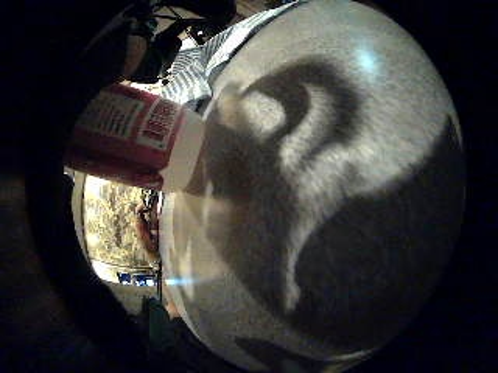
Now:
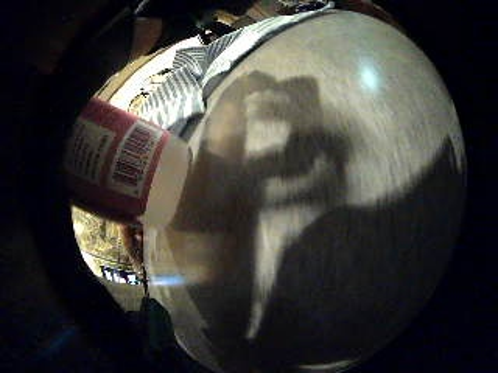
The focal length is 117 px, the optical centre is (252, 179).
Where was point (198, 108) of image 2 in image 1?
[206, 91]
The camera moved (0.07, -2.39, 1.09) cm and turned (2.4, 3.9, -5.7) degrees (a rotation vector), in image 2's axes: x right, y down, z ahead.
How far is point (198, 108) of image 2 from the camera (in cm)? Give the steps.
Match in image 1: (206, 91)
Lens distortion: too large to triangulate
Depth ≈ 6.7 cm
